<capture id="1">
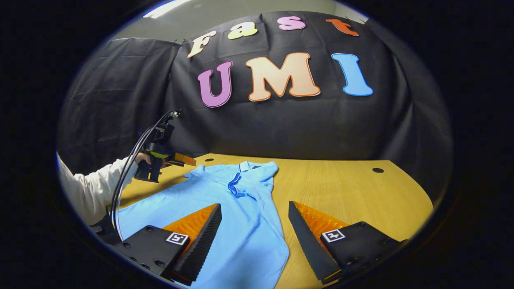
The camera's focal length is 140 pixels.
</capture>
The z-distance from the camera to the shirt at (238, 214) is 0.260 m.
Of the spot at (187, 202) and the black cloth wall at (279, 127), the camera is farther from the black cloth wall at (279, 127).
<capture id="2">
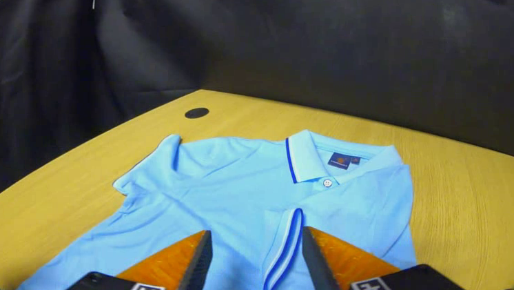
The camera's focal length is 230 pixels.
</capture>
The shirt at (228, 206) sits 0.241 m from the camera.
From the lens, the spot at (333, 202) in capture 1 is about 0.257 m away.
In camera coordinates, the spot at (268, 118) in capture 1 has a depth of 0.653 m.
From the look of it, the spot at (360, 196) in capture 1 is 0.246 m from the camera.
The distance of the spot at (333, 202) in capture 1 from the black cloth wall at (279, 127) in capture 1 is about 0.474 m.
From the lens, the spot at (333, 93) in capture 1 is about 0.497 m away.
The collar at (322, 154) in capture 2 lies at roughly 0.309 m from the camera.
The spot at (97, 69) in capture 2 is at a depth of 0.605 m.
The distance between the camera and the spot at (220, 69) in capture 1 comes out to 0.656 m.
